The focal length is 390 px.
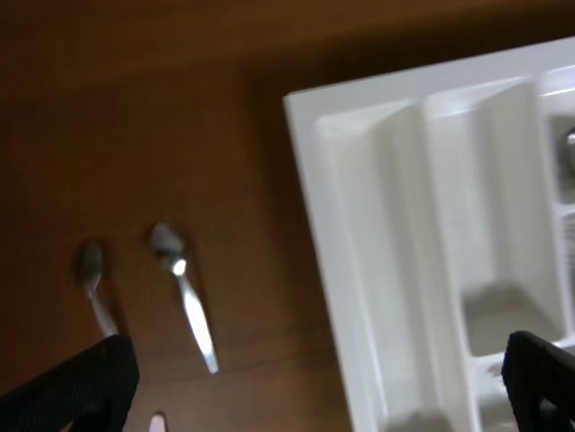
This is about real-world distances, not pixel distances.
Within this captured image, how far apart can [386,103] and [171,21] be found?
0.189 m

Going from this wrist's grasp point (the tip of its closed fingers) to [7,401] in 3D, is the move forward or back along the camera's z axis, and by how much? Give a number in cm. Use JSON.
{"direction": "back", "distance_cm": 2.8}

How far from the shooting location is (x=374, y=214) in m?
0.321

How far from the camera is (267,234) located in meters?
0.333

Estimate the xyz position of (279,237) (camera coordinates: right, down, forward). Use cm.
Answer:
(-0.6, 1.8, 33.3)

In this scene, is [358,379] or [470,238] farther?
[470,238]

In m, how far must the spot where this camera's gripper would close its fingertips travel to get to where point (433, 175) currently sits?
0.216

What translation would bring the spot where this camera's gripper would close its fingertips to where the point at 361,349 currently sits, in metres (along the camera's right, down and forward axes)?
(0.049, 0.069, 0.199)

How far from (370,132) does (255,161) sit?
0.097 meters

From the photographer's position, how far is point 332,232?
280mm

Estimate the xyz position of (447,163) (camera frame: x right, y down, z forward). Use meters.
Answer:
(0.132, -0.043, 0.310)

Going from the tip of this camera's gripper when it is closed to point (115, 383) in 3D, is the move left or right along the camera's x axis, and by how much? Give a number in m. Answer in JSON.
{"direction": "left", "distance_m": 0.046}

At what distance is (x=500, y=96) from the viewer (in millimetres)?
279

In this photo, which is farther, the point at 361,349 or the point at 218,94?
the point at 218,94

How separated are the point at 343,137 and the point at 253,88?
0.276 feet

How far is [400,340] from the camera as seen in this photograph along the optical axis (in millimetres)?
332

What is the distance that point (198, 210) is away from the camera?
336 mm

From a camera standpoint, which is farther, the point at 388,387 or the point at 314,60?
the point at 388,387

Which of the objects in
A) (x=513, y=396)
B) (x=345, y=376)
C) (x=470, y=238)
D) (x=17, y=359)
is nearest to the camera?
(x=513, y=396)

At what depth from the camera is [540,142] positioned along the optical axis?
25.8cm

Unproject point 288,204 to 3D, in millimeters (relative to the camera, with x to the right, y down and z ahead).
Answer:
(1, -10, 329)

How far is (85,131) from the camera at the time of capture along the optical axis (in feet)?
1.111

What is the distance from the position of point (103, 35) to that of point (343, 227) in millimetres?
250

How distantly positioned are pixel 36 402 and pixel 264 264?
0.270 m

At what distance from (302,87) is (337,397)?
0.886ft

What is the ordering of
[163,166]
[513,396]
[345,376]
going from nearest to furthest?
1. [513,396]
2. [345,376]
3. [163,166]

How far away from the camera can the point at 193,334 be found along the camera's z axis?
348mm
